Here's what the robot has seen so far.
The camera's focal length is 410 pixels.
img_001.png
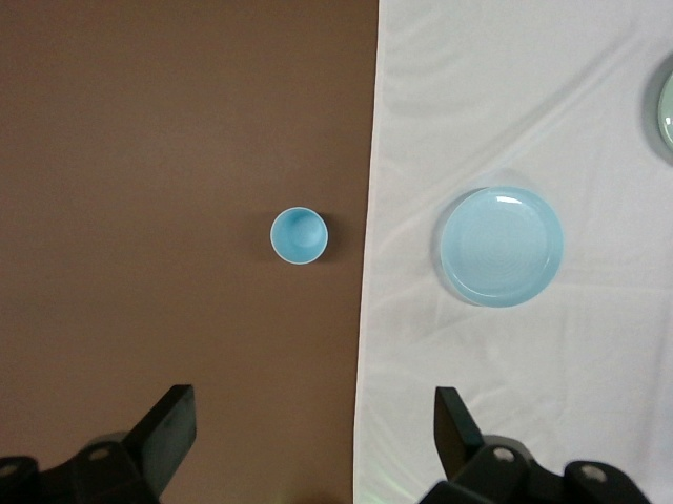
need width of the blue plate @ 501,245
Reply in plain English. Something like 7.7 inches.
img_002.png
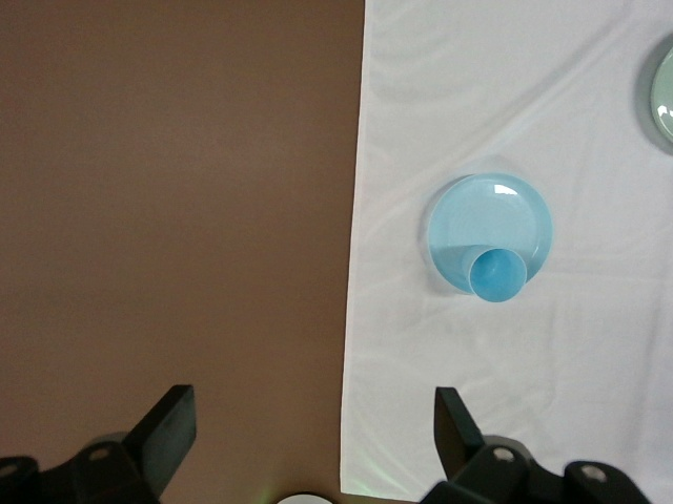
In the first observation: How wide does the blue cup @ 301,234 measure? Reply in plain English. Looks like 3.3 inches.
